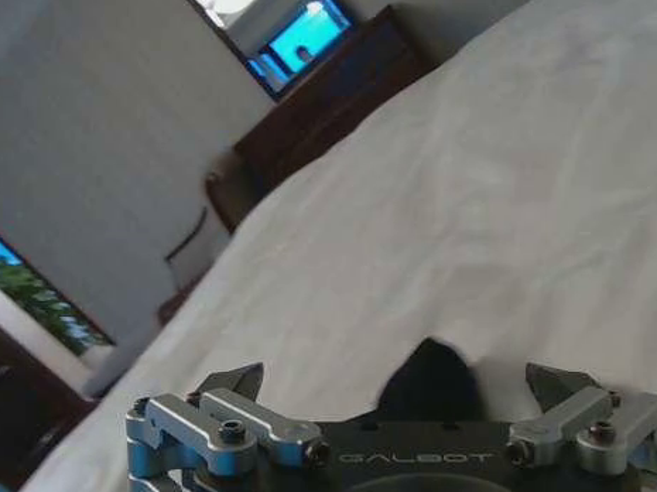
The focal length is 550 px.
Query: Measured from the camera, is the spot at (116, 338) farther than the spot at (404, 280)?
Result: Yep.
Query: Depth of the spot at (185, 102) from the viewer? A rough figure will do.
Result: 3.6 metres.
Query: In terms of distance to the camera, which is greater: the spot at (7, 219) or the spot at (523, 156)?
Result: The spot at (7, 219).
Query: How far away does the spot at (362, 94) sit from the point where this was shot? A rough figure will do.
Result: 2.9 metres.
